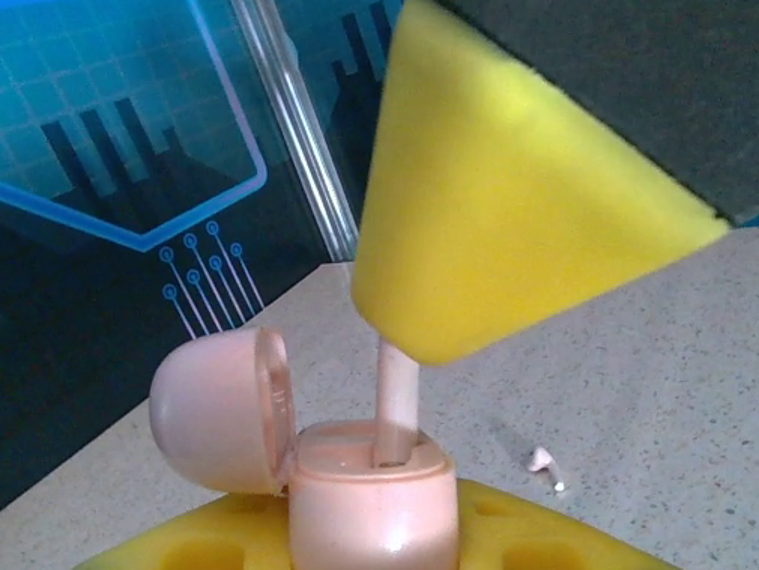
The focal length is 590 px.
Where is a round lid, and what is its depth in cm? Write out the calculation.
Position in the image: (221, 393)
Endpoints: (215, 335), (228, 491)
Size in the image = √((228 − 215)² + (491 − 335)²) = 157 px
Real size ≈ 1.9 cm
Distance = focal length × real size / size in the image = 590 × 1.9 / 157 = 7.1 cm
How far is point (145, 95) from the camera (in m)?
0.658
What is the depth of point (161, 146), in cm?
67.2
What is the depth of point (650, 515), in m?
0.292
